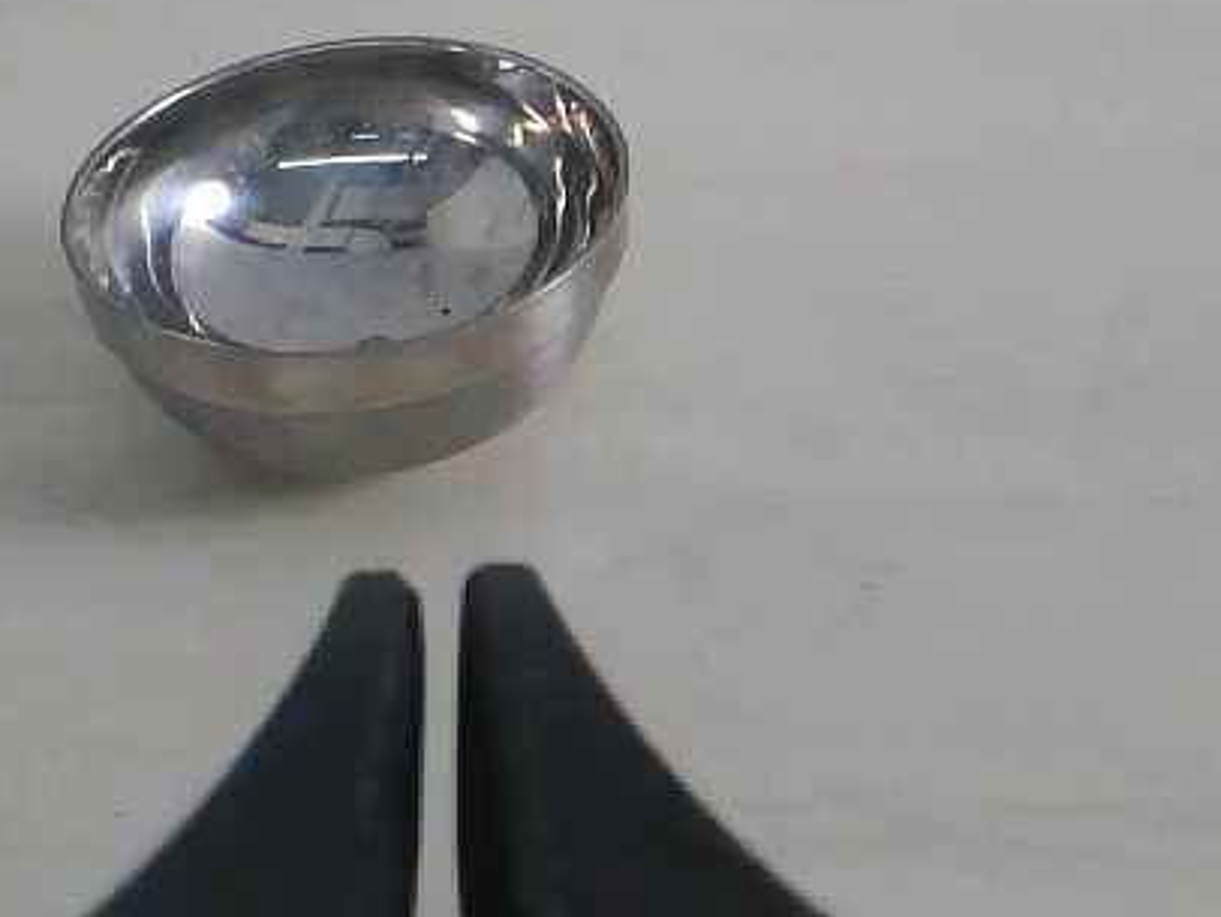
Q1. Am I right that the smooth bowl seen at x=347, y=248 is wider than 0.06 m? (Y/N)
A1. Y

